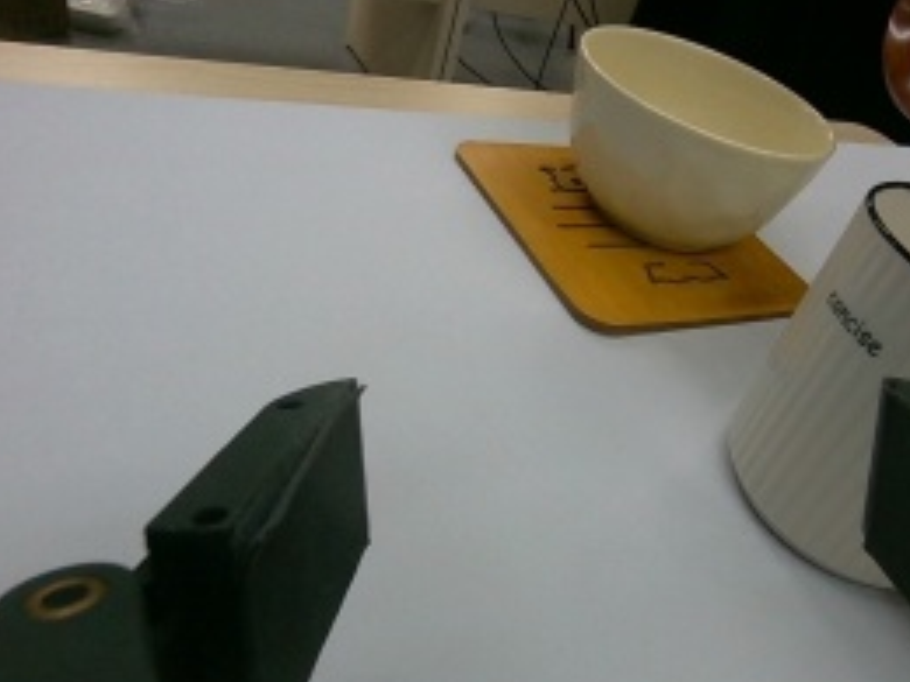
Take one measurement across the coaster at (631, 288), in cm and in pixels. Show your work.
Actual span: about 13.1 cm
Opposite edges: (480, 190), (752, 321)
Apparent span = sqrt((752 - 480)^2 + (321 - 190)^2) = 302 px
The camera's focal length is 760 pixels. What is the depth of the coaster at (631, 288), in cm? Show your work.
Distance from the camera = focal length * actual span / apparent span = 760 * 13.1 / 302 = 33.0 cm
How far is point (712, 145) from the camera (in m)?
0.29
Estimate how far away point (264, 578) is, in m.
0.07
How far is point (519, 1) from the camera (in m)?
1.65
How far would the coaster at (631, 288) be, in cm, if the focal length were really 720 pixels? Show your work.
Distance from the camera = focal length * actual span / apparent span = 720 * 13.1 / 302 = 31.2 cm
